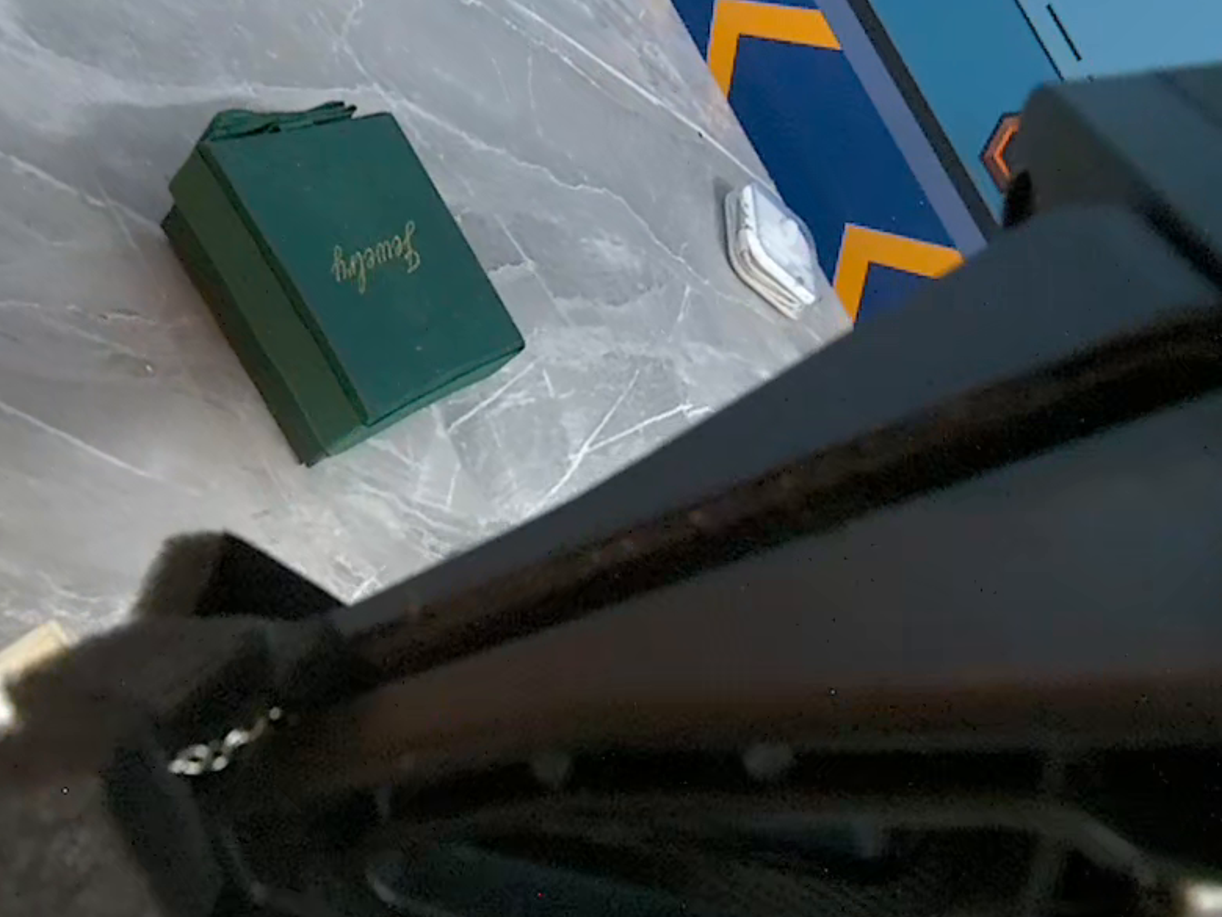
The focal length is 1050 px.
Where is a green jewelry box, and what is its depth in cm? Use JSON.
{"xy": [329, 257], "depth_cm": 30.0}
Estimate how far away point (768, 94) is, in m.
0.692
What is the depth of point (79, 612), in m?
0.252
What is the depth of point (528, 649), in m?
0.073
